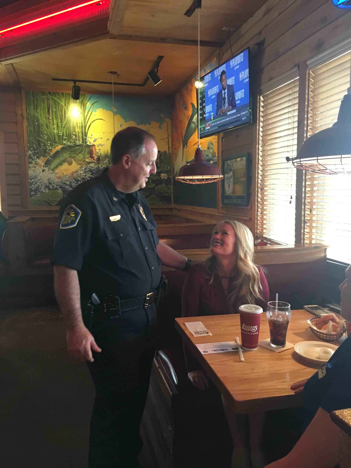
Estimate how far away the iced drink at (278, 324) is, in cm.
158.8
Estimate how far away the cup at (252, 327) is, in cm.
156.4
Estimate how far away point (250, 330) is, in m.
1.52
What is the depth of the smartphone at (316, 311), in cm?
198.2
